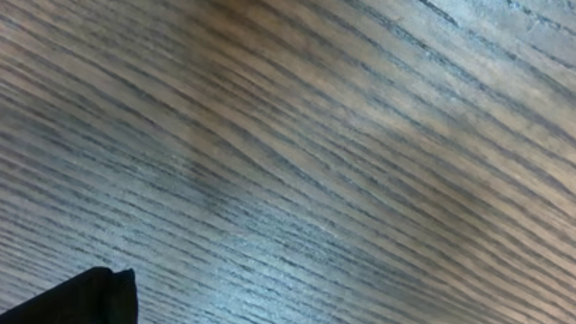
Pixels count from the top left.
From where this photo was taken, how far away is the point at (278,147)? A rough figure will do.

approx. 0.12 metres

How long would a straight line from the point at (59,37) to the point at (142,261) be? A rough figure will do.

approx. 0.06 metres

I want to know how far the point at (175,235) is from the camera. A rough figure will do.

approx. 0.13 metres

